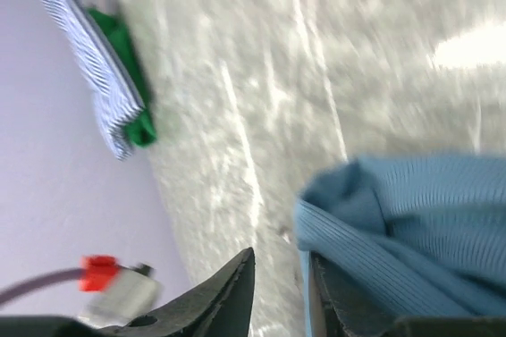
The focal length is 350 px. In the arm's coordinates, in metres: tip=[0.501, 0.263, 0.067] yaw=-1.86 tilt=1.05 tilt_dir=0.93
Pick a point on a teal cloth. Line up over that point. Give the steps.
Teal cloth: at (440, 234)
Spot straight below the gripper: (360, 225)
Error right in the picture ≈ 0.049 m
Error up in the picture ≈ 0.030 m, ignoring height (the point only appears below the landing spot because of the viewpoint)
Picture right, in the arm's axes = (cos(yaw), sin(yaw)) = (cos(-1.86), sin(-1.86)) = (-0.285, -0.958)
Picture up, in the arm's axes = (-sin(yaw), cos(yaw)) = (0.958, -0.285)
Move = error right × picture right + error up × picture up = 0.049 × (-0.285, -0.958) + 0.030 × (0.958, -0.285) = (0.015, -0.055) m
Goal = tip + move = (0.501, 0.263) + (0.015, -0.055) = (0.516, 0.208) m
Distance to move = √(0.015² + (-0.055)²) = 0.057 m
Lined up before the move (within 0.02 m)? 0.057 ≥ 0.02, so no
